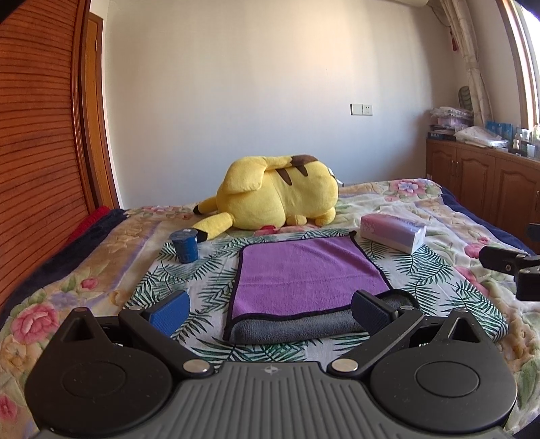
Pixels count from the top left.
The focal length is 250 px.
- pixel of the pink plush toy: not in view
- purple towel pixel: (304, 274)
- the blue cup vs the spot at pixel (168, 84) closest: the blue cup
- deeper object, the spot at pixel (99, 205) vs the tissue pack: the spot at pixel (99, 205)
